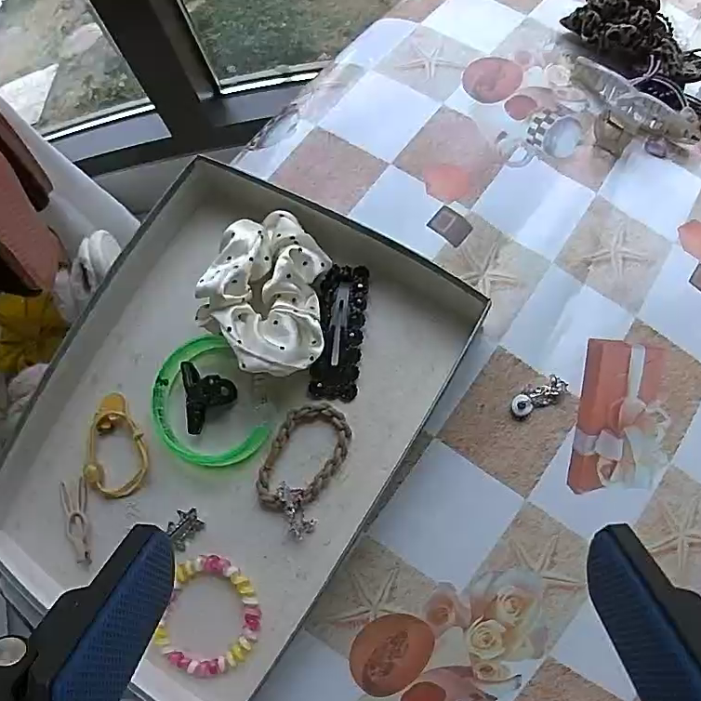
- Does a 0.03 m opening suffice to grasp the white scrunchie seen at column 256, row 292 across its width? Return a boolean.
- false
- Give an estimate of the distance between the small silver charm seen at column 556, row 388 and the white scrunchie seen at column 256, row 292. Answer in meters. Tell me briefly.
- Just about 0.183 m.
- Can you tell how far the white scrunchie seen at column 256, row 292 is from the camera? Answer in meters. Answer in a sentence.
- The depth is 0.320 m.
